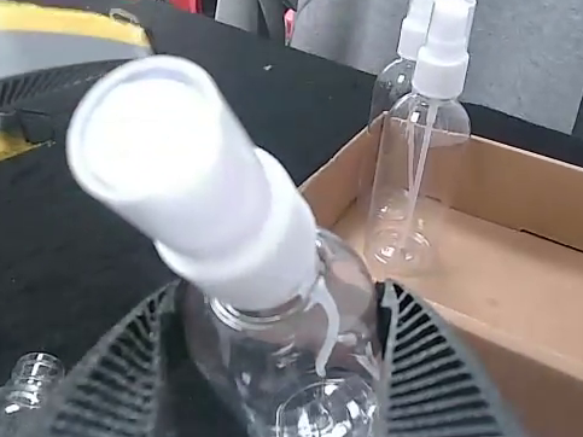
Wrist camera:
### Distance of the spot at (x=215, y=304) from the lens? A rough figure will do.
11 centimeters

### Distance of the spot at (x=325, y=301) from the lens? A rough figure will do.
11 centimeters

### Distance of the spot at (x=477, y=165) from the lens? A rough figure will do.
33 centimeters

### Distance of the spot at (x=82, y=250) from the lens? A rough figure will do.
30 centimeters

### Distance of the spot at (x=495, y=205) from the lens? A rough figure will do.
33 centimeters

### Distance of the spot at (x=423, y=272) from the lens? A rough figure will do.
30 centimeters

